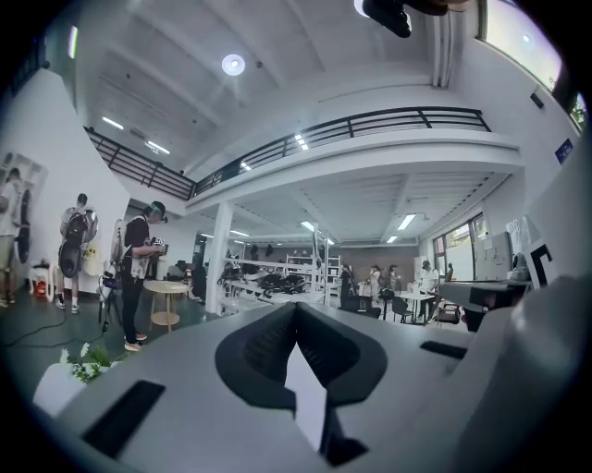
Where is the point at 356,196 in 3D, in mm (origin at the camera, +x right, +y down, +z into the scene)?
(1402, -807, 2938)

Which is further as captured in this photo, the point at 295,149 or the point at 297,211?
the point at 297,211

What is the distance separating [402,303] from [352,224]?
2876 mm

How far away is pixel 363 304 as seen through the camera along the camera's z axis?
137.7 centimetres

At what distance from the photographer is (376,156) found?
5.290ft

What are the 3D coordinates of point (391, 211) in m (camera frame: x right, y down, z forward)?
(2.648, -0.575, 3.335)

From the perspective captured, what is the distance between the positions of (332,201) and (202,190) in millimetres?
4505

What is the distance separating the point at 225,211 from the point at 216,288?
173.9 centimetres

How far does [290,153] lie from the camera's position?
2.747m

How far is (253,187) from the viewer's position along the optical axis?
8.533ft

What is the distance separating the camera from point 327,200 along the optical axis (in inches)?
128.52

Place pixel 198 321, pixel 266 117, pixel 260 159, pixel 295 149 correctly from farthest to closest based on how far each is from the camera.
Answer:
pixel 266 117
pixel 260 159
pixel 295 149
pixel 198 321

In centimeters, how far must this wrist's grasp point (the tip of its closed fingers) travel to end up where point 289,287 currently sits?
200.1

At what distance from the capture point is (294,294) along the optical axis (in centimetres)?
197.7

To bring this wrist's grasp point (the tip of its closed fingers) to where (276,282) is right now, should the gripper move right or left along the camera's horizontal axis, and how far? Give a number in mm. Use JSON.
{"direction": "left", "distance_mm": 297}

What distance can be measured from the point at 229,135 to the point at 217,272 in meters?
4.961

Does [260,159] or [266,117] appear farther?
[266,117]

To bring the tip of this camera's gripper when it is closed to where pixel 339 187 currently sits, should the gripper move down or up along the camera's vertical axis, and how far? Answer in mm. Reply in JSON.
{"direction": "up", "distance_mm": 965}

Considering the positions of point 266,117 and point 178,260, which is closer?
point 266,117

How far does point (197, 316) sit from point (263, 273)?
63.48 inches

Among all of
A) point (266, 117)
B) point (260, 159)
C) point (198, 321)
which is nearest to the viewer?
point (198, 321)

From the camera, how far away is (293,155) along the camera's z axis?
2174 mm

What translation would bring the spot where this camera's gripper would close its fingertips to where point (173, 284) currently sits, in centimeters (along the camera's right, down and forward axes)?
(-167.8, 66.9, 142.2)

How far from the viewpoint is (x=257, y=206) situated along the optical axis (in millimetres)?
3996

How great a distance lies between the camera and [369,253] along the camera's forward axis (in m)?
6.085

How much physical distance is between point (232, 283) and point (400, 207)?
13.060 feet

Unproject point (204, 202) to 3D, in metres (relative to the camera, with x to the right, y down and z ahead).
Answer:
(-2.545, -0.847, 3.594)
